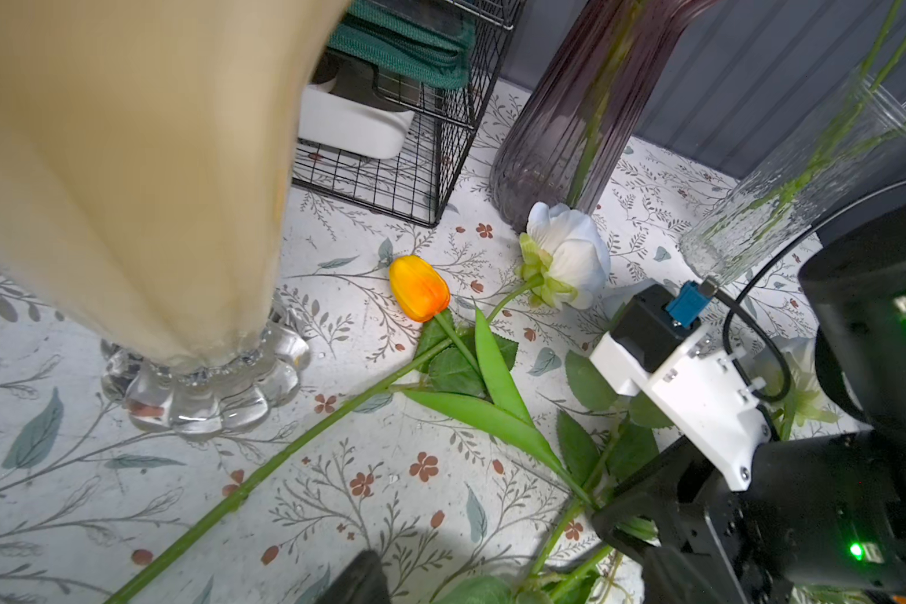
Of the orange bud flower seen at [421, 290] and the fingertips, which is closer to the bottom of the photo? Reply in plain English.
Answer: The fingertips are nearer the bottom of the photo than the orange bud flower seen at [421, 290].
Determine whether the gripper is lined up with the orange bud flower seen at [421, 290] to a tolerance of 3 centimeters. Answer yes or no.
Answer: No.
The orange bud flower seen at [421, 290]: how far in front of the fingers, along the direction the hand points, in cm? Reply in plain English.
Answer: The remaining forward travel before the fingers are even with the orange bud flower seen at [421, 290] is 17.9 centimeters.
